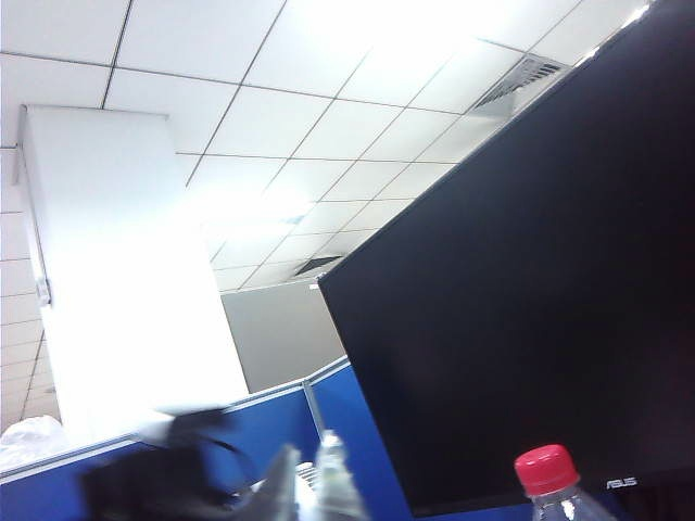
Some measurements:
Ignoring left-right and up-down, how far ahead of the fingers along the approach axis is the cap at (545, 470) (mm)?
94 mm

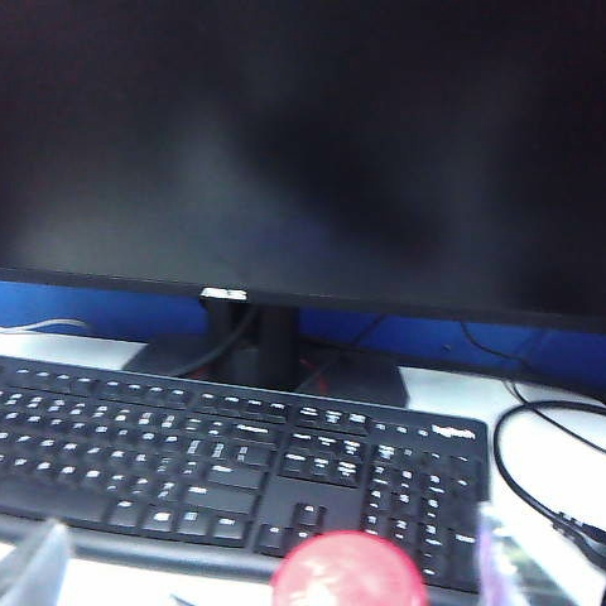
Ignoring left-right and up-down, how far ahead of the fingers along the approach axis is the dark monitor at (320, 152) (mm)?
275 mm

